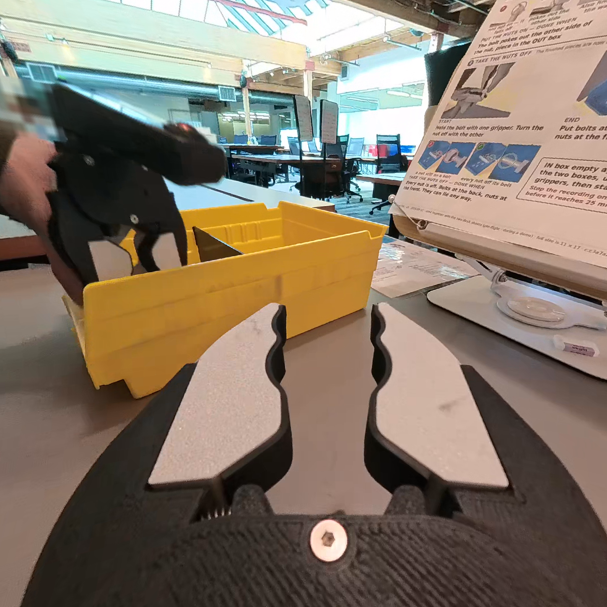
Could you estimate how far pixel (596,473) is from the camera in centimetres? 17.6 cm
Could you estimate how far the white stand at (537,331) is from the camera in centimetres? 32.4 cm
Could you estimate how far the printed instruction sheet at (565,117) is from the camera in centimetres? 25.8 cm
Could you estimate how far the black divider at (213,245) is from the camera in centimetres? 37.9 cm
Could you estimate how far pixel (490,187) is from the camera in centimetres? 29.0 cm
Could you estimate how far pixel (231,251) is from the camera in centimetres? 34.4 cm
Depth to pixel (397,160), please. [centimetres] 402.0 cm
